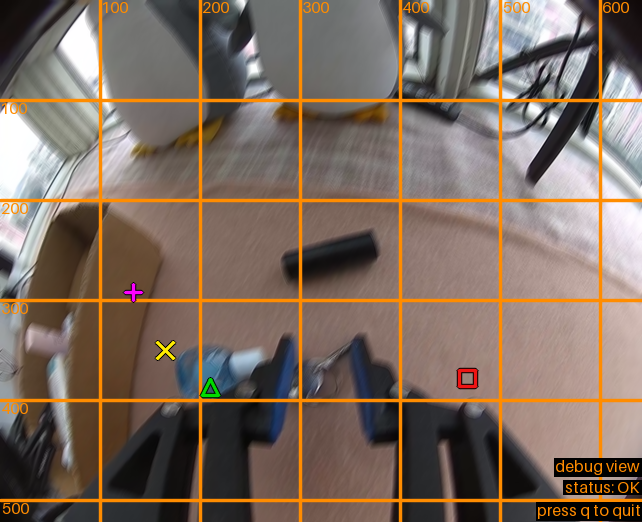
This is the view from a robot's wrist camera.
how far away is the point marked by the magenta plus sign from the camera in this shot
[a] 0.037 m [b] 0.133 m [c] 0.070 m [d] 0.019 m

[b]

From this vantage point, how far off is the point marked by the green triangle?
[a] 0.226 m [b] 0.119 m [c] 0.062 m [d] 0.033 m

[b]

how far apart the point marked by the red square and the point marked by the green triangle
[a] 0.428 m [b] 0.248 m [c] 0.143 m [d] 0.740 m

[c]

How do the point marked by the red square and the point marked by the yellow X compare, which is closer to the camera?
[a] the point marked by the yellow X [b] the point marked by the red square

[b]

